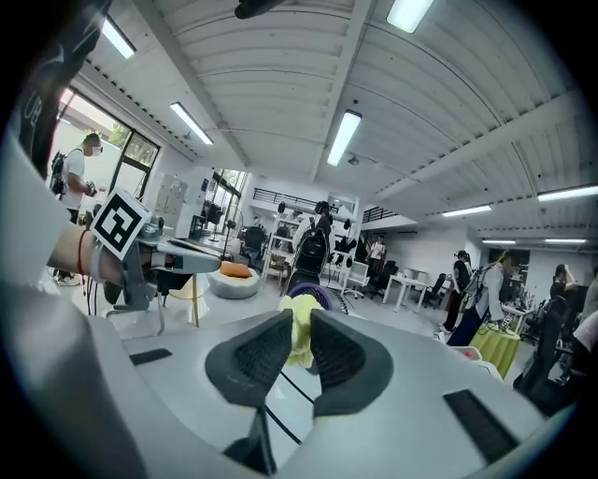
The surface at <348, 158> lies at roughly 2.55 metres from the camera.
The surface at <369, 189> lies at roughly 3.63 metres from the camera.
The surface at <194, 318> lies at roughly 1.20 metres from the camera.
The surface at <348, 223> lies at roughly 3.17 metres from the camera.
